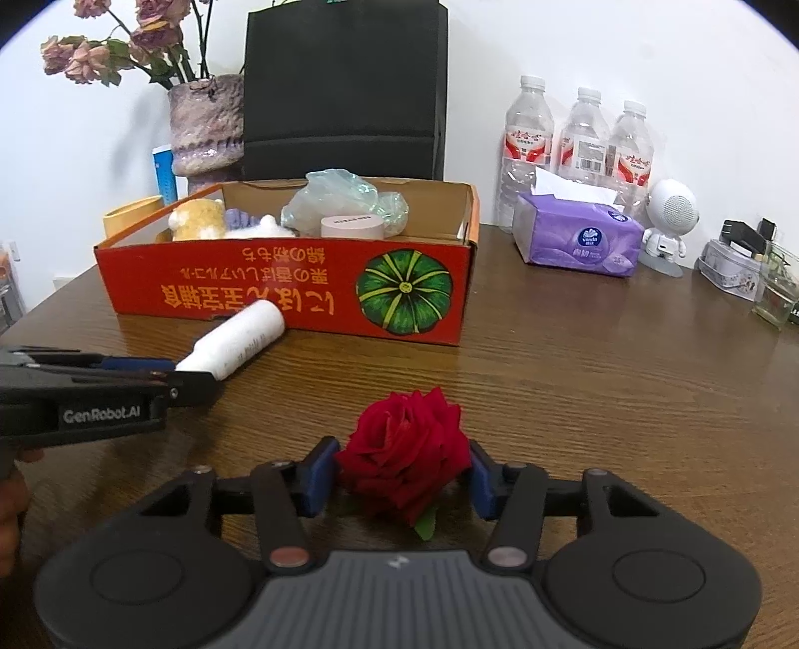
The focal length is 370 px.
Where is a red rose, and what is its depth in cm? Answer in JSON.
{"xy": [407, 457], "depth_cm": 11.9}
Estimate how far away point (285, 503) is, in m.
0.075
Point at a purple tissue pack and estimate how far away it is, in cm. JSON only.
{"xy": [580, 235], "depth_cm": 34.5}
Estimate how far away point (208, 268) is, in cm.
23.6
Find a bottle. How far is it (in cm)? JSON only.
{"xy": [235, 342], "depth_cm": 20.9}
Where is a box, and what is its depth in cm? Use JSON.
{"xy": [165, 285], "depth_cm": 25.2}
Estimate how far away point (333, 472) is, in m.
0.122
